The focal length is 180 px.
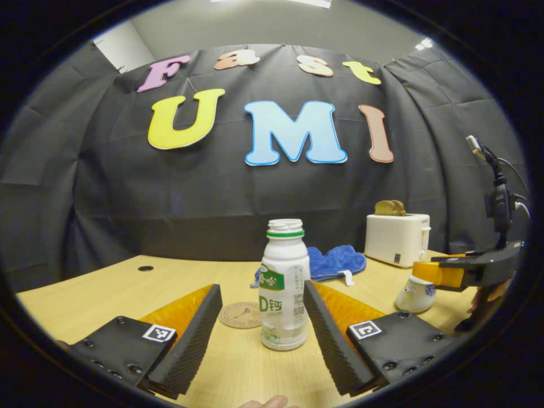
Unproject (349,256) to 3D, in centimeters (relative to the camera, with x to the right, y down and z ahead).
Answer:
(23.8, 17.7, 49.4)

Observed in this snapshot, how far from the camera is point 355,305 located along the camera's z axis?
3.71 inches

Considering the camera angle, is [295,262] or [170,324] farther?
[295,262]

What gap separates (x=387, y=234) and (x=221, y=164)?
1.972 ft

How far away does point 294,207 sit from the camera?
0.60m

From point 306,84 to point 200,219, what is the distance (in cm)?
77.4

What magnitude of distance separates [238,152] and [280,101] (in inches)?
11.72

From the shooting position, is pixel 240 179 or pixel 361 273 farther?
pixel 240 179

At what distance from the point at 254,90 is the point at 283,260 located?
2.404 feet

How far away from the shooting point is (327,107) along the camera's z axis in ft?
1.98

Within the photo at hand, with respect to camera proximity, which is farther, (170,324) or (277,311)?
(277,311)

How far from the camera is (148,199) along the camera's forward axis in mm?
566

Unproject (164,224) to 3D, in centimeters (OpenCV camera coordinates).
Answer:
(-39.1, 8.5, 57.7)

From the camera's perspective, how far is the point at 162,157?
576mm

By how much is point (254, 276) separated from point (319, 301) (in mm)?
412

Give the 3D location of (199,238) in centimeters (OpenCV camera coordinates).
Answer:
(-25.4, 13.9, 58.8)

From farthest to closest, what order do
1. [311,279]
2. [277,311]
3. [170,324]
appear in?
[311,279]
[277,311]
[170,324]

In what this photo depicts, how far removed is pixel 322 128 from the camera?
1.969ft

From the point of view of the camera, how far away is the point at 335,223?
611 mm

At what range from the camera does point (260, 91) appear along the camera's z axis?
60.4cm

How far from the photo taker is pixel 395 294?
0.930 ft

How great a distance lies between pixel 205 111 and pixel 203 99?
7.8cm

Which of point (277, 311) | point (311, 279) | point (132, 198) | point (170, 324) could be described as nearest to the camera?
point (170, 324)
